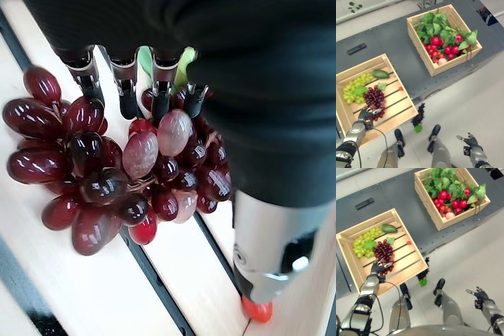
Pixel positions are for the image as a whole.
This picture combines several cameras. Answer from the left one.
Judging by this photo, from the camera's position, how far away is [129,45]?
7.7 cm

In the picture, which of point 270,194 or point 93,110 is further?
point 93,110

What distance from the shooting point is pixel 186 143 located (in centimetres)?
16.3

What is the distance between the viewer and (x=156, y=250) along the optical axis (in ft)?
0.625

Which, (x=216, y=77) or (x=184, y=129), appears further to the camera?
(x=184, y=129)

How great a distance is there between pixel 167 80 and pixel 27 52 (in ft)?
0.365

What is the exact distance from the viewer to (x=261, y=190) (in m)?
0.064

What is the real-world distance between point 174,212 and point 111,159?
58mm

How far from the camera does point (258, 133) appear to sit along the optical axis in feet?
0.179

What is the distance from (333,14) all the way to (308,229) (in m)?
0.053

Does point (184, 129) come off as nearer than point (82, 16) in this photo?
No

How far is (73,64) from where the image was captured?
0.115 metres

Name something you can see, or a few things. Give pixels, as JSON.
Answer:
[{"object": "red grapes", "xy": [98, 169]}]

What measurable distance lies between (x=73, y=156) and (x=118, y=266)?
0.326ft

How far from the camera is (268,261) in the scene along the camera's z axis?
75mm

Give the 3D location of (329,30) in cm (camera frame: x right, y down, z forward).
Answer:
(2.8, -2.4, 4.1)

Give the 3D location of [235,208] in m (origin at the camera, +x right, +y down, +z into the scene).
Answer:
(0.023, 0.014, 0.076)

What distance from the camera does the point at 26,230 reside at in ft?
0.457
